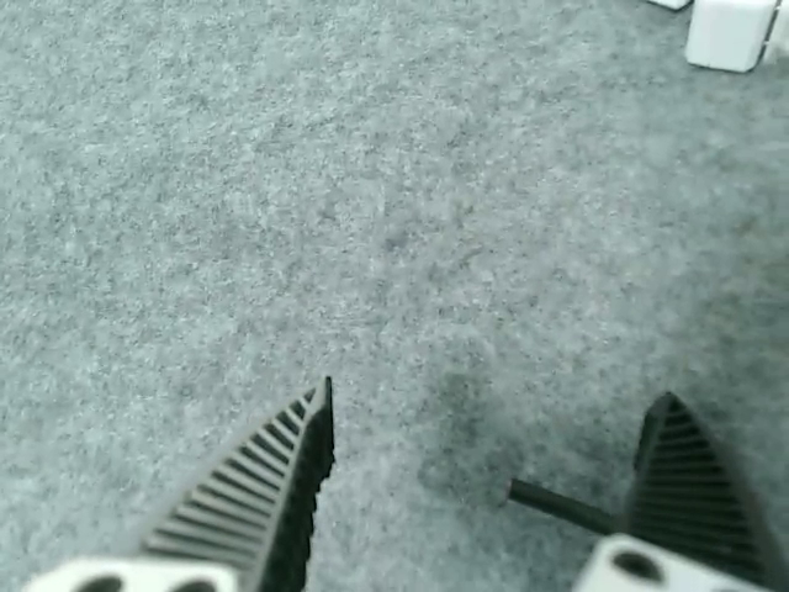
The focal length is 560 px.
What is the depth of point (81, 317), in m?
0.172
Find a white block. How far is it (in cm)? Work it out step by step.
Pixel: (727, 25)
Edges: (690, 26), (765, 37)
Apparent size = √((765 − 690)² + (37 − 26)²) = 76 px
True size ≈ 1.9 cm
Distance = focal length × true size ÷ apparent size = 560 × 1.9 ÷ 76 = 14.0 cm
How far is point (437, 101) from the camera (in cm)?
16.7
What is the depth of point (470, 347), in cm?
14.7
